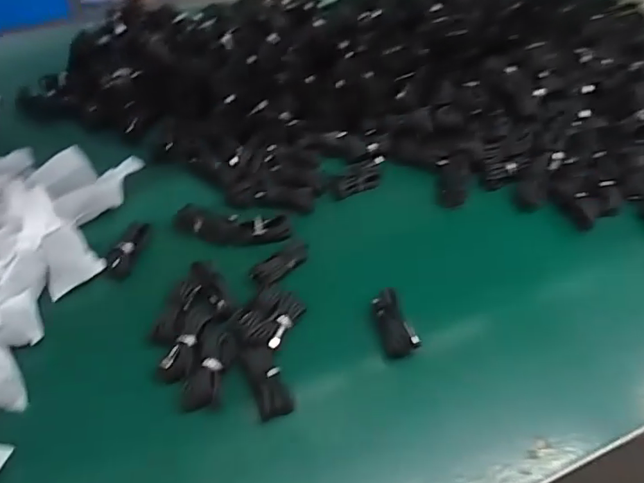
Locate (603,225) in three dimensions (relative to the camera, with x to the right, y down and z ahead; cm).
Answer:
(37.3, -2.2, 68.8)

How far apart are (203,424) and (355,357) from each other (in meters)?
0.250

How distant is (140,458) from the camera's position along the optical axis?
2.080ft

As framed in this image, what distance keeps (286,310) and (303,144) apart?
0.278 meters

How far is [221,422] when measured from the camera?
2.315 feet

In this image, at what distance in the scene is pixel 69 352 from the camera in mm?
561

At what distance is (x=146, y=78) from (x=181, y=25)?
16.8cm

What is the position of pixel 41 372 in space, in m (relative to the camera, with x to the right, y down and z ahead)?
(-0.307, 0.144, 0.530)

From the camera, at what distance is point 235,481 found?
2.323 ft

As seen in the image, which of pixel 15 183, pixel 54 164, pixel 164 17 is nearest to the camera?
pixel 15 183

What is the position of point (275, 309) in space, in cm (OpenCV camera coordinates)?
(-5.2, 7.4, 54.4)

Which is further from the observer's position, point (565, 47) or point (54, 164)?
point (565, 47)

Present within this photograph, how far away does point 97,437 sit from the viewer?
1.933 ft

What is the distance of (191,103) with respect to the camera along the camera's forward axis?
2.452 ft

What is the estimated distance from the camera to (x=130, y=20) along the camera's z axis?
79.6 cm

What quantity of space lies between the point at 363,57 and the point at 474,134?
0.671 ft

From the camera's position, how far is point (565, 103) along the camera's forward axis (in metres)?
0.774

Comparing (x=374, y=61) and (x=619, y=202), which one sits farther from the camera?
(x=374, y=61)

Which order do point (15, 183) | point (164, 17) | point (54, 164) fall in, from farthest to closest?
point (164, 17), point (54, 164), point (15, 183)

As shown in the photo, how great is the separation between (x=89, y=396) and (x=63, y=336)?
8.3cm

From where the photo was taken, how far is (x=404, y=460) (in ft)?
2.488

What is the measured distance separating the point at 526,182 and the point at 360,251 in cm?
25.5

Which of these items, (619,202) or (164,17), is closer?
(619,202)
